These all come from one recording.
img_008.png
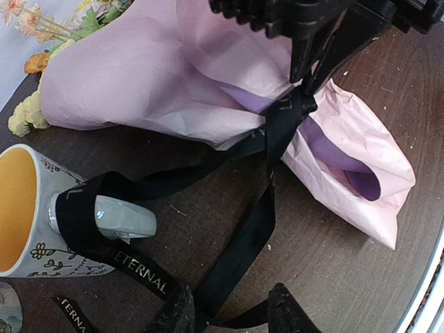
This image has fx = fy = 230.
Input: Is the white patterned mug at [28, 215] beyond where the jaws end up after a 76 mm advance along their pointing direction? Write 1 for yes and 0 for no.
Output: 0
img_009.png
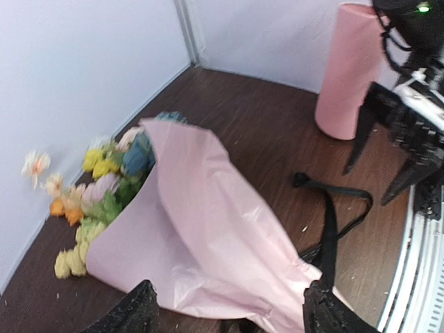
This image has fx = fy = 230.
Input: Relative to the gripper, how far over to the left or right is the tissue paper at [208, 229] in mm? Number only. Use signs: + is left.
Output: +27
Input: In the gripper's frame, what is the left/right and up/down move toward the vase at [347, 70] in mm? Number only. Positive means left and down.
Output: -200, -109
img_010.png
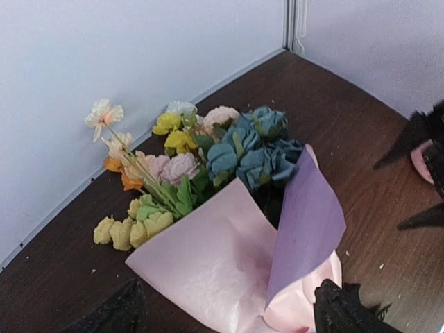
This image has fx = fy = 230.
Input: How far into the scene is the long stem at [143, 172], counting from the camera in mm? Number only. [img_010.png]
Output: 349
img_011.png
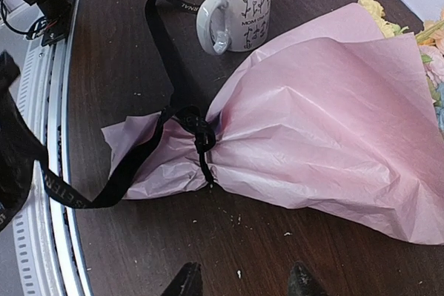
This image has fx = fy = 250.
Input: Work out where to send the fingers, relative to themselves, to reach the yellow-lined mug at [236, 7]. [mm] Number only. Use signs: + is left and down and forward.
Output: +7, -123, +252
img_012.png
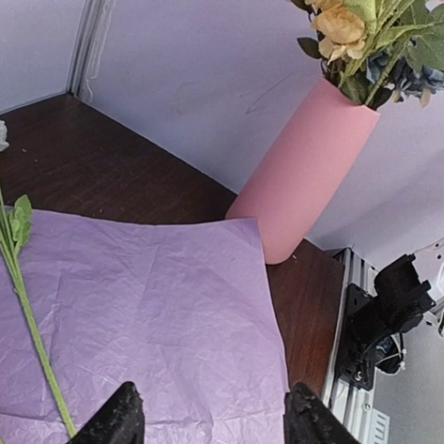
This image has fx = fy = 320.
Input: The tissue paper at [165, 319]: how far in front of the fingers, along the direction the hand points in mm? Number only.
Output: 212
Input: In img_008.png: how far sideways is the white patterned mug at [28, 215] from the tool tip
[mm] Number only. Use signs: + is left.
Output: +170
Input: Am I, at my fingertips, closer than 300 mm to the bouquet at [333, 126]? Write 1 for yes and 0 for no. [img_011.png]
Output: 1
